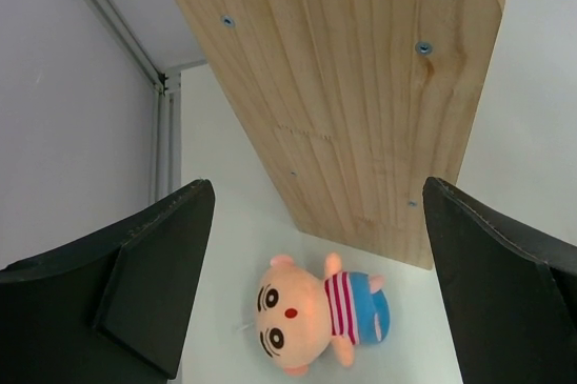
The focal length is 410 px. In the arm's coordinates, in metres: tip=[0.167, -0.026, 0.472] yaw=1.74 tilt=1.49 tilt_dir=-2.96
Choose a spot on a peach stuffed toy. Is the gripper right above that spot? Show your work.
Peach stuffed toy: at (306, 314)
Going straight down, the gripper lands at: (377, 358)
Offset right in the image ~ -0.075 m
Offset up in the image ~ 0.037 m
Image right, in the arm's axes = (cos(yaw), sin(yaw)) = (cos(1.74), sin(1.74)) = (-0.168, 0.986)
Image up, in the arm's axes = (-sin(yaw), cos(yaw)) = (-0.986, -0.168)
Move = offset right * image right + offset up * image up = -0.075 * (-0.168, 0.986) + 0.037 * (-0.986, -0.168) = (-0.024, -0.080) m
Target = tip + move = (0.167, -0.026) + (-0.024, -0.080) = (0.143, -0.106) m
Length of the move = sqrt((-0.024)**2 + (-0.080)**2) = 0.084 m
Lined up (within 0.02 m)? 0.084 >= 0.02, so no
